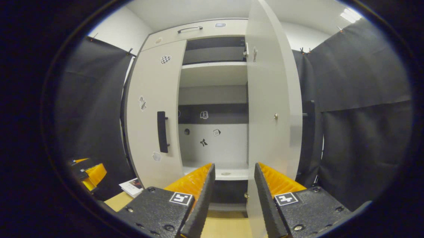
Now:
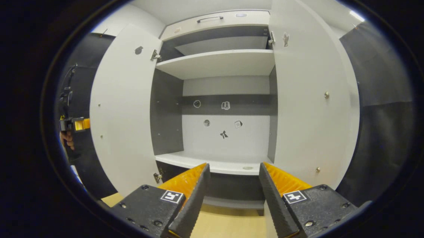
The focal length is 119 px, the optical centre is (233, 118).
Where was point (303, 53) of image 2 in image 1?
[264, 71]
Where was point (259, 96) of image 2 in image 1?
[235, 105]
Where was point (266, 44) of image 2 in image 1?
[242, 55]
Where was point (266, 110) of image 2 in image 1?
[242, 119]
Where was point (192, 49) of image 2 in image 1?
hidden
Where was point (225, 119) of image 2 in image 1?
[204, 127]
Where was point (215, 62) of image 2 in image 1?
[193, 74]
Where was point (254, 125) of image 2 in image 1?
[232, 133]
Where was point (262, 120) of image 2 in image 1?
[239, 128]
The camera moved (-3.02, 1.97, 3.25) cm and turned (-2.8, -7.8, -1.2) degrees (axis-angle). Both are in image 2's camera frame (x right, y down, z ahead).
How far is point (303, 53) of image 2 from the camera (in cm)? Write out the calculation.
Same point in image 1: (264, 71)
Lens distortion: too large to triangulate
Depth ~ 13.7 cm
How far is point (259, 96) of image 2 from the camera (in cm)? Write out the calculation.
Same point in image 1: (235, 105)
Lens distortion: too large to triangulate
Depth ~ 58.8 cm
